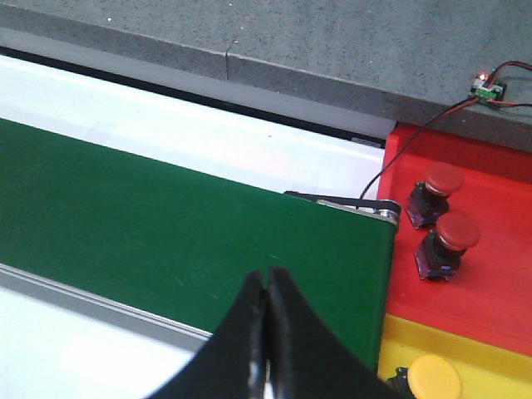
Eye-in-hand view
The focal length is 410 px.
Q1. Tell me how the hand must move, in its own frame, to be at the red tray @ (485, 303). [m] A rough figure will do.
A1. right 0.21 m; down 0.18 m; forward 0.24 m

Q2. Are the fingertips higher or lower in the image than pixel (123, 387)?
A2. higher

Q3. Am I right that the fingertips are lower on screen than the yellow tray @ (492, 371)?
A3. no

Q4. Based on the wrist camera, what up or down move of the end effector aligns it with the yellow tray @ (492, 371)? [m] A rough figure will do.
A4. down 0.21 m

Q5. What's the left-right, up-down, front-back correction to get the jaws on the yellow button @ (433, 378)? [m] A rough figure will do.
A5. right 0.12 m; down 0.16 m; forward 0.13 m

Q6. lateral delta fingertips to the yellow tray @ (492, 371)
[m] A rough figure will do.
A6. right 0.20 m

